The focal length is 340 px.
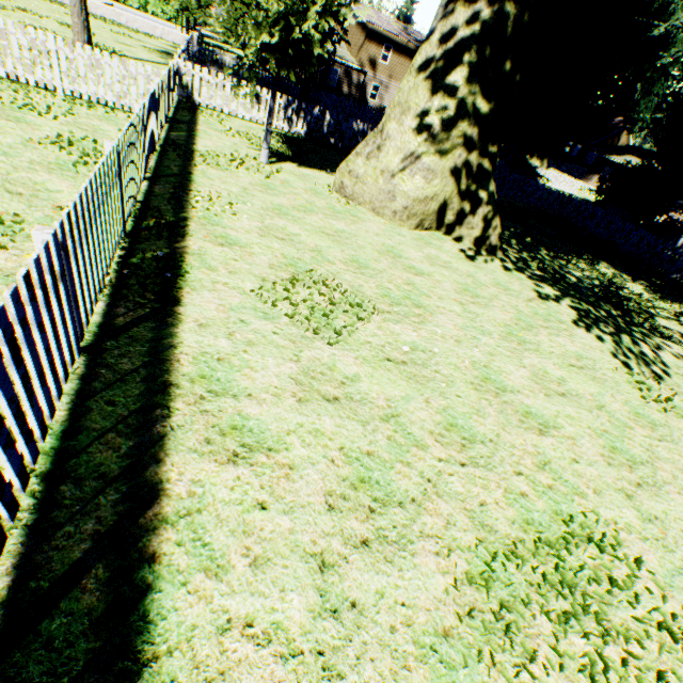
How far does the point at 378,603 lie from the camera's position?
253cm

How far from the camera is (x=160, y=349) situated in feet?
12.1

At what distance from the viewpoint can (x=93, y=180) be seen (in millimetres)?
3484

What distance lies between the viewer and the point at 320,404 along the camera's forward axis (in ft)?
12.5

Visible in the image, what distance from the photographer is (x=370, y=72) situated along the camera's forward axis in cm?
3700

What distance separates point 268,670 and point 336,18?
11.1 metres

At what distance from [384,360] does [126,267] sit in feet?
12.0

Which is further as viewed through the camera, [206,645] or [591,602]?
[591,602]

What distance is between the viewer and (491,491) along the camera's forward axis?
11.9 ft

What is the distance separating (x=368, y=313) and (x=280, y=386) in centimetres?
225

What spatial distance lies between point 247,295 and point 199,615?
3.70 m

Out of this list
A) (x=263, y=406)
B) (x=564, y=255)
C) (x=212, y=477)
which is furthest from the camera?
(x=564, y=255)

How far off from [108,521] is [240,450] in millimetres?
1043

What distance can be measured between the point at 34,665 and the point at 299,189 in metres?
9.65

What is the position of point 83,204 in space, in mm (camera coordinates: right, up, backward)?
(-2403, 1278, -3184)

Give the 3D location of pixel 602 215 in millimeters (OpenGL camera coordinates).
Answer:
(14780, 7163, -19344)

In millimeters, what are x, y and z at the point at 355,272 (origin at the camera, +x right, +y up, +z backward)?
(278, 1327, -6586)

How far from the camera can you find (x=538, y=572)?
310cm

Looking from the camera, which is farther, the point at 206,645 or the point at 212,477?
the point at 212,477

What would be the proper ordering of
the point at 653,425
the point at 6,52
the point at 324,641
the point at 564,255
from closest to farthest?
the point at 324,641 < the point at 653,425 < the point at 6,52 < the point at 564,255

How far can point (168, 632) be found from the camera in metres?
2.07

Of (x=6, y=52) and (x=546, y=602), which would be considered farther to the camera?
(x=6, y=52)

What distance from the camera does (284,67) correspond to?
8047 mm
